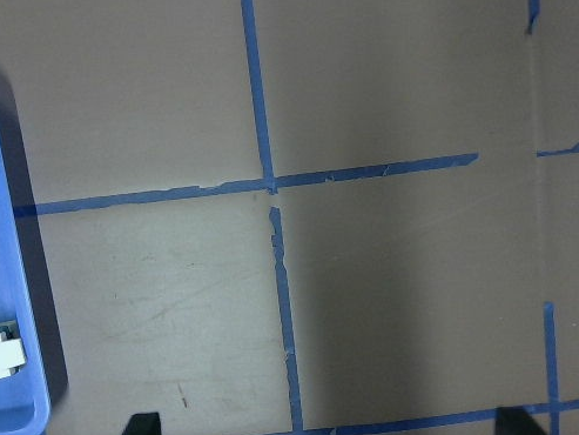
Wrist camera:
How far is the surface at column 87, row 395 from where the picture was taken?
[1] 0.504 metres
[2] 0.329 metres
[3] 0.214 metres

1

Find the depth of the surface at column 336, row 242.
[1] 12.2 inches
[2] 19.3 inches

2

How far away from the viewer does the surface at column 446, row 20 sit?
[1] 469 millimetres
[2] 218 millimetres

1

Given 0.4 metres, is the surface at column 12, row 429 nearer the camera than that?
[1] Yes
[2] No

2

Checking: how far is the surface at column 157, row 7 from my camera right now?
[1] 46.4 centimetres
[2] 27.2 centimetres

1

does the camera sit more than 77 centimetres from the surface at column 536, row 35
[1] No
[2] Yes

1

